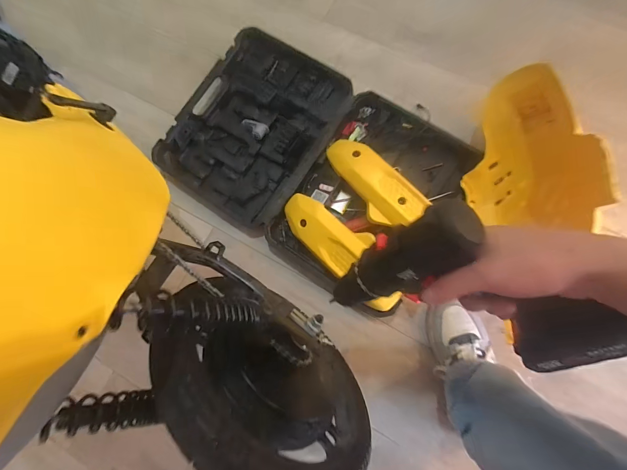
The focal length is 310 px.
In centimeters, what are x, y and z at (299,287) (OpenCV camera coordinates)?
(-3.2, 12.1, 71.5)

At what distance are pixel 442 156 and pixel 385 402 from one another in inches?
21.33

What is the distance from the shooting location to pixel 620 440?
0.290m

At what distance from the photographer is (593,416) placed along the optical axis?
0.638 meters

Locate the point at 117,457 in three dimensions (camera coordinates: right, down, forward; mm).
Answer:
(-439, 499, 693)

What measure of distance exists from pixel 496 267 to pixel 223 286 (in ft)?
1.378

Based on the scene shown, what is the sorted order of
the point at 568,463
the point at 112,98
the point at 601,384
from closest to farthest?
the point at 568,463
the point at 601,384
the point at 112,98

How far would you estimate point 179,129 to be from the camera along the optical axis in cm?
74.5

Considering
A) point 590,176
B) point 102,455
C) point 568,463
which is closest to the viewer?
point 568,463

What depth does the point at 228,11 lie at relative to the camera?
767mm

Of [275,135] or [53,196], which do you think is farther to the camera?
[275,135]

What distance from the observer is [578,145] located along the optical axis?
0.578m

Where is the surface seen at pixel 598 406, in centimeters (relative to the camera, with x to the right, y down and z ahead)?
(58.7, 35.3, 63.6)

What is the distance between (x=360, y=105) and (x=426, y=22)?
0.268m

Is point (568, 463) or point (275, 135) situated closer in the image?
point (568, 463)

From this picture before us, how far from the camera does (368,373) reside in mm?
660

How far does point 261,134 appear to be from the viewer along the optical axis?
736 mm

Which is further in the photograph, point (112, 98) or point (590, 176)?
point (112, 98)

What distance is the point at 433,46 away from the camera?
780 millimetres

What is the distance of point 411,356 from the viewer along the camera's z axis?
0.655 metres

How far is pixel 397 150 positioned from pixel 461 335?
0.415 meters

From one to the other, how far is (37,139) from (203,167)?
404 mm

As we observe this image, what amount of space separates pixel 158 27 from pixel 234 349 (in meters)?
0.933
